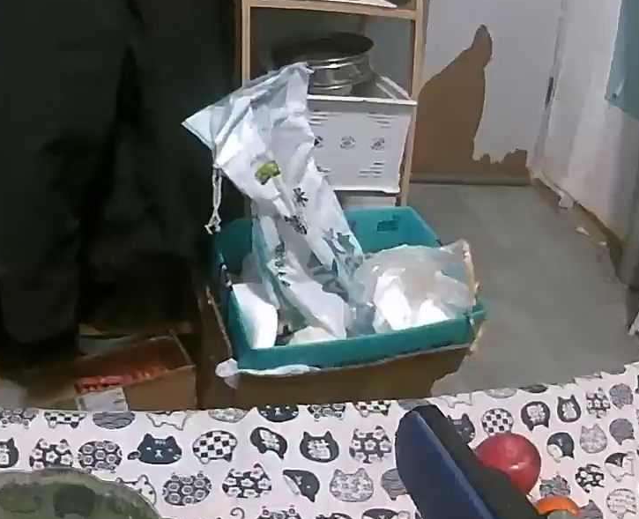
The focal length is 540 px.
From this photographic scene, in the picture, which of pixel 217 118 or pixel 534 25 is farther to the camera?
pixel 534 25

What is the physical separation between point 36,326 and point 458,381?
86.8cm

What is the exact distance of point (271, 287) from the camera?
0.717 meters

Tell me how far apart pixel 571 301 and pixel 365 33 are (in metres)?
0.935

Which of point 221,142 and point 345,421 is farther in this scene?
point 221,142

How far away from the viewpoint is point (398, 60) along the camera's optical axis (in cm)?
117.1

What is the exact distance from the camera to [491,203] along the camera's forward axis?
188.0 cm

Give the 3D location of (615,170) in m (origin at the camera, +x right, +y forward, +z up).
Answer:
(1.079, 1.705, 0.295)

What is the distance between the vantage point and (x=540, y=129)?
6.407 ft

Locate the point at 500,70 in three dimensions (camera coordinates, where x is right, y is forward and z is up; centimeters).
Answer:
(67.5, 177.8, 64.5)

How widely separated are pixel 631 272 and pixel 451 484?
175.1 centimetres

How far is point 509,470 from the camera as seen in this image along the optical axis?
0.448 metres

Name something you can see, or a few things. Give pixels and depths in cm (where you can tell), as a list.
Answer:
- red apple (508,459)
- cat-print tablecloth (261,433): 47.6 cm

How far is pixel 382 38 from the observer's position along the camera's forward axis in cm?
110.9

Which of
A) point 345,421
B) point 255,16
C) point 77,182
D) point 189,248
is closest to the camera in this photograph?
point 345,421

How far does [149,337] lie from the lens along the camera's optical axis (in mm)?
871

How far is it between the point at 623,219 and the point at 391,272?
141.2 centimetres

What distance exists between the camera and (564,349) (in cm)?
127.3
